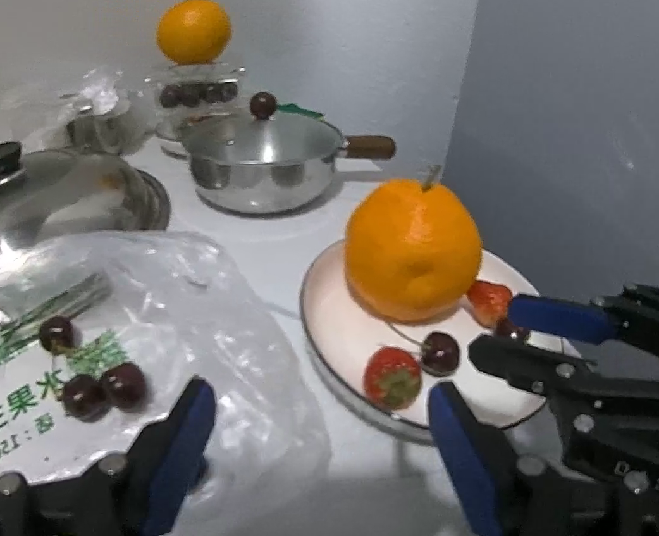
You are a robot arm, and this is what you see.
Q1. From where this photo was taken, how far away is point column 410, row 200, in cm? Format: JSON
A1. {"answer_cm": 23.1}

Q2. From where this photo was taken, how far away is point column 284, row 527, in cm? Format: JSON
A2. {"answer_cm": 15.7}

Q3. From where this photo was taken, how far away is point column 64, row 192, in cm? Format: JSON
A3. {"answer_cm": 28.1}

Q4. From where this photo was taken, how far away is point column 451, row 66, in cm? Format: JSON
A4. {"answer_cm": 71.5}

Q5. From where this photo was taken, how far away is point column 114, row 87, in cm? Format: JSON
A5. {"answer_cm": 40.5}

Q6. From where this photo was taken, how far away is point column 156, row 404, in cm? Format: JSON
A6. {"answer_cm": 20.0}

